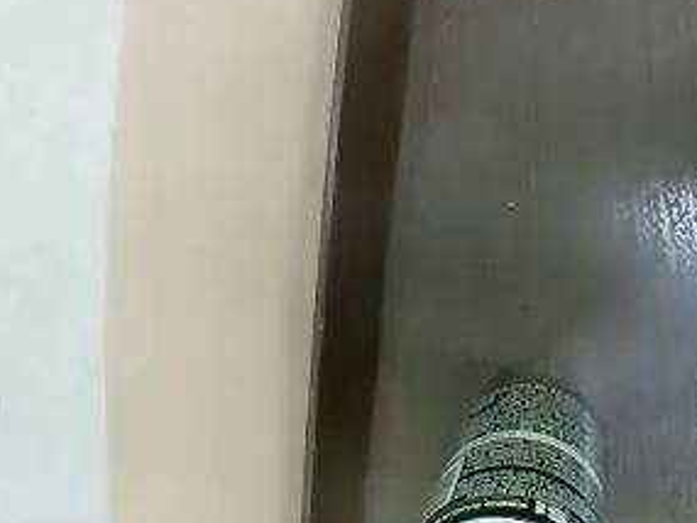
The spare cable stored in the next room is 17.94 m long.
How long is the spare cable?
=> The spare cable is 17.94 m long.
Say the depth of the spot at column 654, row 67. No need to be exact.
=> Estimated at 277 mm.
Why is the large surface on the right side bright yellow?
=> It isn't yellow; it's dark greyish brown.
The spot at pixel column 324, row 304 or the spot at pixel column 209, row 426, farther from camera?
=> That would be the spot at pixel column 209, row 426.
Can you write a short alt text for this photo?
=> A printed cylindrical container at the bottom edge of the view, on a dark brown surface beside beige and white areas.
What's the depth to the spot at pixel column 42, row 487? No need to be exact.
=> I'd say 1099 mm.
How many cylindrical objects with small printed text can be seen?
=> There is one cylindrical object with small printed text.
